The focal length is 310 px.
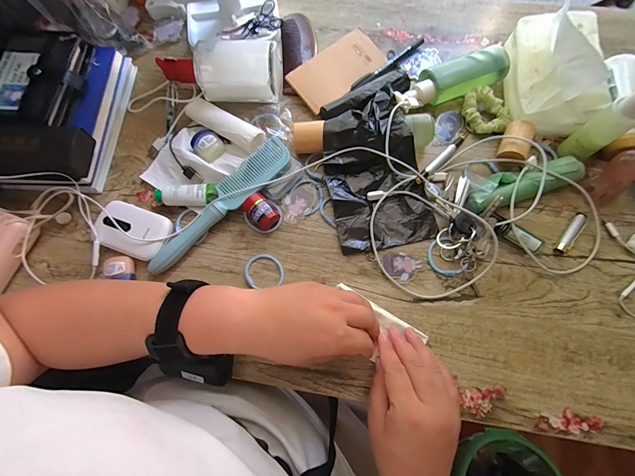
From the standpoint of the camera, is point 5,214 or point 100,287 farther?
point 5,214

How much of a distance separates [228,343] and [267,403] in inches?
5.32

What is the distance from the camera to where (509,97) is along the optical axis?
1.345 feet

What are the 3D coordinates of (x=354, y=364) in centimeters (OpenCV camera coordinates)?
(4.2, 14.1, 34.3)

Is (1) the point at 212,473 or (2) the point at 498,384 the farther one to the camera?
(2) the point at 498,384

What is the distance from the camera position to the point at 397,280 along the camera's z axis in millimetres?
366

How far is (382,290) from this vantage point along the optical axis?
0.365 metres

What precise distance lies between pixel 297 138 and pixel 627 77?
1.361ft

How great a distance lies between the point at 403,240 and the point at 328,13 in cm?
38.9

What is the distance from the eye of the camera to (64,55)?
403 mm

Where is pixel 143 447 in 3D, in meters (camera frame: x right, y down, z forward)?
(-0.109, 0.131, 0.193)

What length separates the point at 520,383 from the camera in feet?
1.086

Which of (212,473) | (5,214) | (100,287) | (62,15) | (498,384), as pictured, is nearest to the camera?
(212,473)

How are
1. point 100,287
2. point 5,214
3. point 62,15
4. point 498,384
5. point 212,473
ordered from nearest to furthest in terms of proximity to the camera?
point 212,473 < point 100,287 < point 498,384 < point 5,214 < point 62,15

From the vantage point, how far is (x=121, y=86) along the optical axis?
0.446 metres

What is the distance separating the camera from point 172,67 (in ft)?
1.348

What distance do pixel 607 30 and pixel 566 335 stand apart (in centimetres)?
46.1

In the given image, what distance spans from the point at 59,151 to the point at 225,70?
218 mm

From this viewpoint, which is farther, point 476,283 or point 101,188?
point 101,188

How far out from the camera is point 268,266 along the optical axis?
37.8 cm

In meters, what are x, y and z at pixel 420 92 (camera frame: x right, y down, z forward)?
(0.137, -0.192, 0.408)

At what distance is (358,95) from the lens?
0.411m

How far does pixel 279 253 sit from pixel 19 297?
24.9 cm
